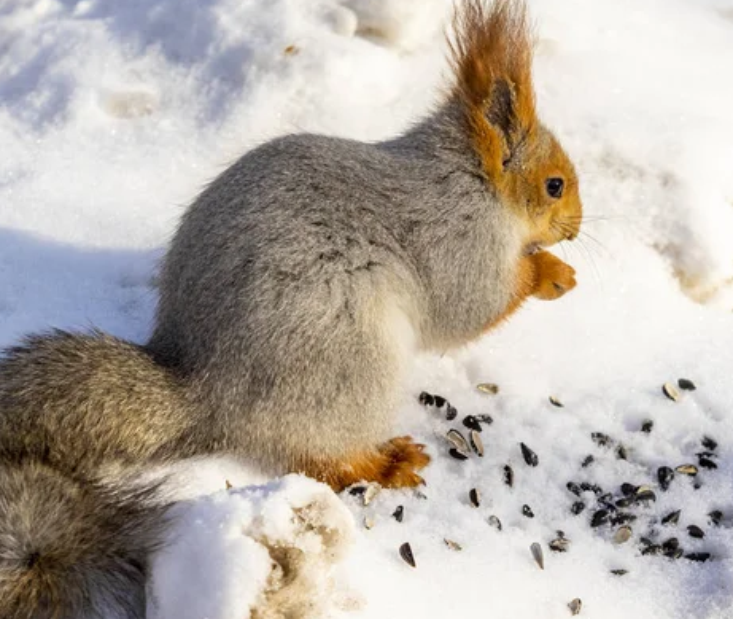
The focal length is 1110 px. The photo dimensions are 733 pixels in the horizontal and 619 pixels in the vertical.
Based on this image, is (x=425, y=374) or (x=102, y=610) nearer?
(x=102, y=610)

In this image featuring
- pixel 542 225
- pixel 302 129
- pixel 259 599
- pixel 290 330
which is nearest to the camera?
pixel 259 599

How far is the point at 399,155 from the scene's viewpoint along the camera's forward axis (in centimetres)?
226

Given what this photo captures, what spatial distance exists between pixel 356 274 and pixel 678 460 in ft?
2.53

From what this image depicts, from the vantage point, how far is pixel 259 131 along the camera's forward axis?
284cm

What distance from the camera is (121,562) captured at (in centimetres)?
162

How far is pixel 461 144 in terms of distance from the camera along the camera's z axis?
2266mm

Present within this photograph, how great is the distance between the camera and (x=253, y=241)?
1960 millimetres

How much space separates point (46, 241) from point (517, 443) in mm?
1185

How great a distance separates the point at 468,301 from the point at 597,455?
1.32 feet

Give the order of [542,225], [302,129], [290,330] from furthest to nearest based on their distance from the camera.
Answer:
[302,129] > [542,225] > [290,330]

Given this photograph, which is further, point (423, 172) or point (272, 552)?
point (423, 172)

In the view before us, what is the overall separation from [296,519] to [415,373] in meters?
0.81

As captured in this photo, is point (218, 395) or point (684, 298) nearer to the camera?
point (218, 395)

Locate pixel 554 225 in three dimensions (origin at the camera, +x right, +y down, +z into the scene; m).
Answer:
(0.40, -0.18, 2.39)

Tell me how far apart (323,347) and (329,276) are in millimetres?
129

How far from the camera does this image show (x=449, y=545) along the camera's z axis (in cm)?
192

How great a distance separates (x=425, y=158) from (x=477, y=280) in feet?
0.89

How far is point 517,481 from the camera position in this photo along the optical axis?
7.01 ft

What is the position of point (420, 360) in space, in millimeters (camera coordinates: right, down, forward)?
(117, 110, 2396)

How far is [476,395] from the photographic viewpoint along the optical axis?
2.34 m

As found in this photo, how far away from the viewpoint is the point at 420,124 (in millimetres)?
2355

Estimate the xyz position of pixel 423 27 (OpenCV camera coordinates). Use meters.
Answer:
(0.16, -0.78, 3.07)
